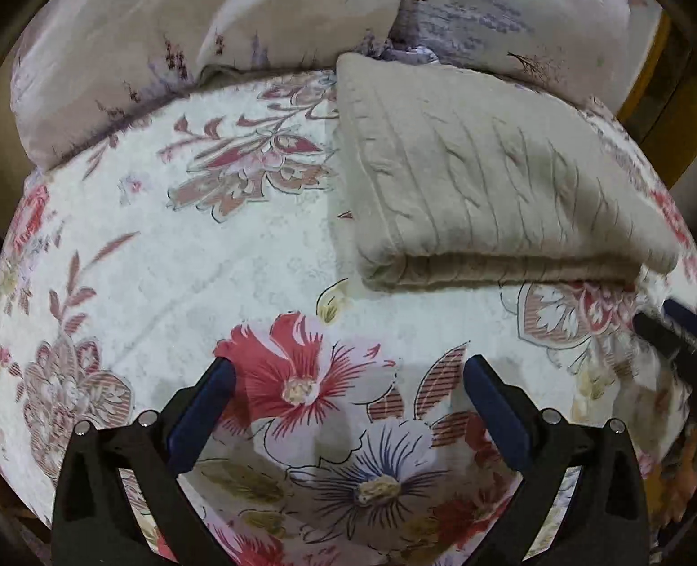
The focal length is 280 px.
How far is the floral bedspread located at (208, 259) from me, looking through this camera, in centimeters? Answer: About 13.5 centimeters
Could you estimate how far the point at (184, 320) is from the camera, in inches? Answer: About 4.7 inches
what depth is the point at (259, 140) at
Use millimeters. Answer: About 181 millimeters
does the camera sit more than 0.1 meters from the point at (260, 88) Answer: Yep
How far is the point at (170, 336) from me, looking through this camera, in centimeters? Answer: About 11.5 centimeters
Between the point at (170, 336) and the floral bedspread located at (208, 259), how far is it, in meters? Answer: About 0.045 meters
